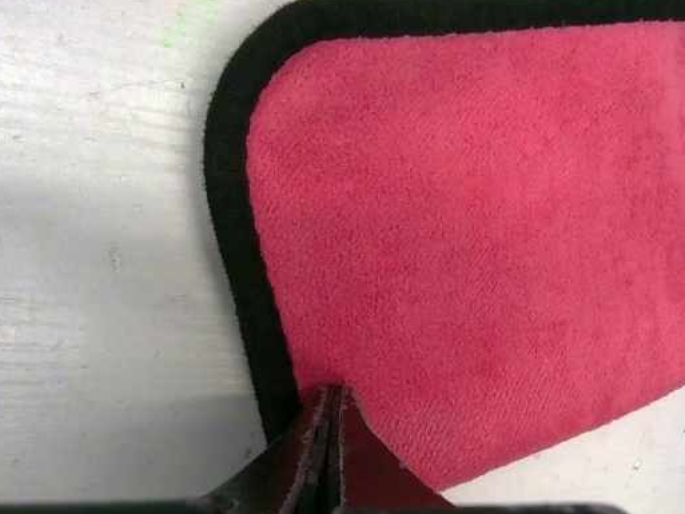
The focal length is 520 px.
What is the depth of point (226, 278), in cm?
13.3
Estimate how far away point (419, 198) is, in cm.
14.6
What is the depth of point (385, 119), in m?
0.14
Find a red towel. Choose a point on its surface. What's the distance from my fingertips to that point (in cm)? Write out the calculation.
Where the fingertips would meet: at (336, 394), depth ≈ 14.8 cm
Red towel: at (521, 227), depth ≈ 15.9 cm
Forward = object depth − fingertip depth = 15.9 − 14.8 = 1.1 cm
Right of the fingertips ≈ 5.6 cm
Down from the fingertips ≈ -4.9 cm
Distance = √(forward² + right² + down²) = √(1.1² + 5.6² + (-4.9)²) = 7.5 cm
